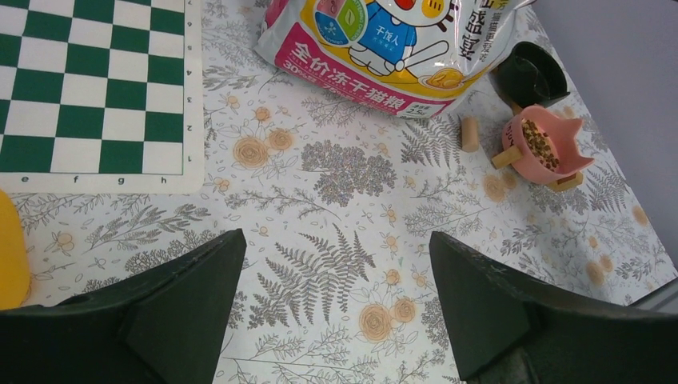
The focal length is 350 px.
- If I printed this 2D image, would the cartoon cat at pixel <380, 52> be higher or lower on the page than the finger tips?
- Higher.
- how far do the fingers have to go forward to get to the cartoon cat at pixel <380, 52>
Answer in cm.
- Around 26.3 cm.
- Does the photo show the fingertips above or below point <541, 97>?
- Below.
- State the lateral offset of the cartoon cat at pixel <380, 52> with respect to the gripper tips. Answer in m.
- Right by 0.043 m.
